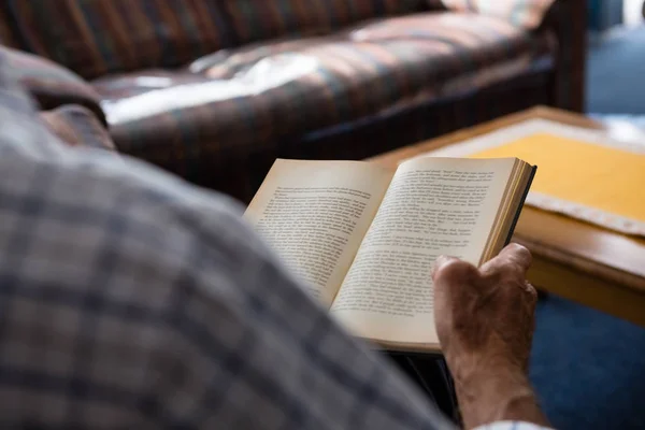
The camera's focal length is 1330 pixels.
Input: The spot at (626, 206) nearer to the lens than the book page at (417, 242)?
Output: nope
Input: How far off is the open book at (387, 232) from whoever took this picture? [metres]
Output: The camera is 1.281 metres from the open book at (387, 232).
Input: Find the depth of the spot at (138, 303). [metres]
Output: Estimated at 0.737 metres.
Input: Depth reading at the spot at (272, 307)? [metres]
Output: It's 0.769 metres away.
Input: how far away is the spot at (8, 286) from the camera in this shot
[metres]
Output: Around 0.732 metres.
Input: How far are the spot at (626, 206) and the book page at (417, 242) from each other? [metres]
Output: About 0.501 metres, straight-line.
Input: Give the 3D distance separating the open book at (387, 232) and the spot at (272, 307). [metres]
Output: Somewhere around 0.521 metres.
